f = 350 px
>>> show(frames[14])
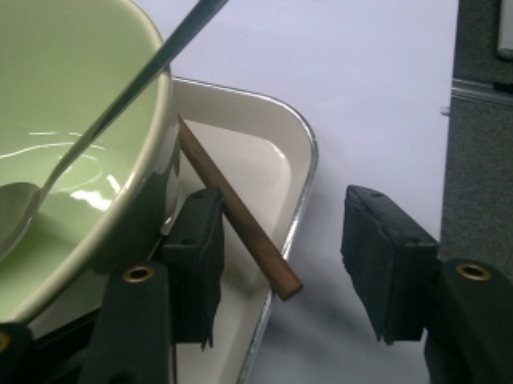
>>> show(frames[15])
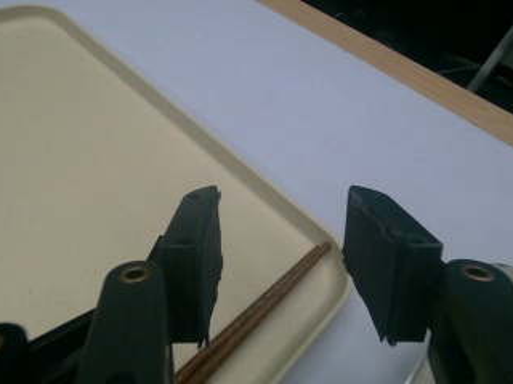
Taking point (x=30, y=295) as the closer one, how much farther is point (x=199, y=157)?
I'd say 2.8 in.
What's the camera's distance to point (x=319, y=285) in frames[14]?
Depth: 4.6 in.
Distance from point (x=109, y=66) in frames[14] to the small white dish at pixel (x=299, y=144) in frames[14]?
2.8 in or so.
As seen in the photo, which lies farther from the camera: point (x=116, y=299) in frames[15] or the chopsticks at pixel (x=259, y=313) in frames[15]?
The farther one is the chopsticks at pixel (x=259, y=313) in frames[15].
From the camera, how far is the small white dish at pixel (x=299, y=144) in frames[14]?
It's roughly 5.3 in from the lens.
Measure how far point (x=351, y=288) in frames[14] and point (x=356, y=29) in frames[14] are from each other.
5.5 in
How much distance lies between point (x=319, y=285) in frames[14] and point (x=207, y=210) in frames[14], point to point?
They're about 2.2 in apart.
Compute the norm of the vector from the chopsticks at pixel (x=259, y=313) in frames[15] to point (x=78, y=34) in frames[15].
Close to 11.5 in.
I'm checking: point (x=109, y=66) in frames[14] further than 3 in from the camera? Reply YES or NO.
YES
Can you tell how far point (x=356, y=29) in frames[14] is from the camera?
Roughly 7.4 in from the viewpoint.
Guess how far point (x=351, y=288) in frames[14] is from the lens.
4.6 in, roughly.
